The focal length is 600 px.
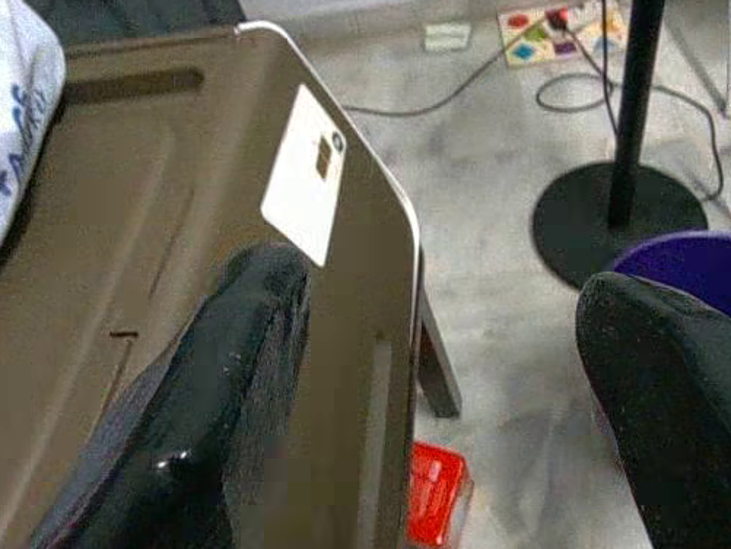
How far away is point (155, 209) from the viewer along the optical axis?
271 mm

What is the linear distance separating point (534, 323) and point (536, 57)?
64.7 centimetres

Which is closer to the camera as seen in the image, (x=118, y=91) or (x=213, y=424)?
(x=213, y=424)

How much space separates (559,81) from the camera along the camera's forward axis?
47.46 inches

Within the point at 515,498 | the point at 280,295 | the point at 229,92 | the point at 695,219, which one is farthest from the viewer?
the point at 695,219

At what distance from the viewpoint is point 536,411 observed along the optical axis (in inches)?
34.28

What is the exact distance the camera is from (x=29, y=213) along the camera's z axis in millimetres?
312

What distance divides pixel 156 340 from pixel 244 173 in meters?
0.09

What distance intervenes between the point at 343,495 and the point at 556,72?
1.15 metres

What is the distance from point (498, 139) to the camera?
1.16m

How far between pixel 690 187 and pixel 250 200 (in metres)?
0.96

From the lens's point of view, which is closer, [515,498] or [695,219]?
[515,498]

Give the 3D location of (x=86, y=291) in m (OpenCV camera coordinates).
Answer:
(-0.123, 0.007, 0.272)

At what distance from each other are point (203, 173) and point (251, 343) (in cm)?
21.7

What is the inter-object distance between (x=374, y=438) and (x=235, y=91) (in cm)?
20.1

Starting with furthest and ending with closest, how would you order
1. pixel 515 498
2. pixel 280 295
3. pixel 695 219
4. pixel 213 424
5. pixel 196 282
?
pixel 695 219 > pixel 515 498 > pixel 196 282 > pixel 280 295 > pixel 213 424

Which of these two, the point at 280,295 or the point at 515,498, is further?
the point at 515,498

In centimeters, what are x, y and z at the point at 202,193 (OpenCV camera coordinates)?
(-7.2, -3.6, 26.5)

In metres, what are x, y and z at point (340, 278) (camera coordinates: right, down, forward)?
(-0.013, 0.002, 0.330)

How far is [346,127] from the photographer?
14.70 inches

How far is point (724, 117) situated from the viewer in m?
1.06

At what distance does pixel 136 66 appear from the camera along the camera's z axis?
33.7 cm

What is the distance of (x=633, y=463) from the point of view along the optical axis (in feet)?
0.28
